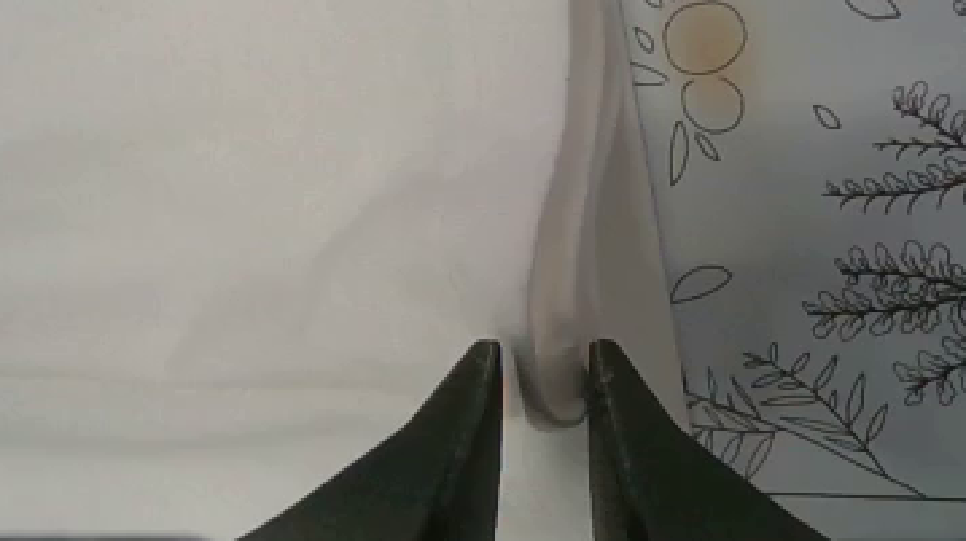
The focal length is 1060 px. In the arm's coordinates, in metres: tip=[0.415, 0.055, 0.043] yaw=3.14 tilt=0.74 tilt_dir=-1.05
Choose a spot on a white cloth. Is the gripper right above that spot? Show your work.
White cloth: at (106, 213)
Spot straight below the gripper: (577, 336)
Gap right in the picture ≈ -0.105 m
Gap up in the picture ≈ 0.007 m
Picture right, in the arm's axes = (cos(yaw), sin(yaw)) = (cos(3.14), sin(3.14)) = (-1.000, 0.002)
Picture up, in the arm's axes = (-sin(yaw), cos(yaw)) = (-0.002, -1.000)
Move = gap right × picture right + gap up × picture up = -0.105 × (-1.000, 0.002) + 0.007 × (-0.002, -1.000) = (0.105, -0.007) m
Target = tip + move = (0.415, 0.055) + (0.105, -0.007) = (0.520, 0.048) m
Distance to move = √(0.105² + (-0.007)²) = 0.105 m
Lined up (within 0.02 m)? 0.105 ≥ 0.02, so no
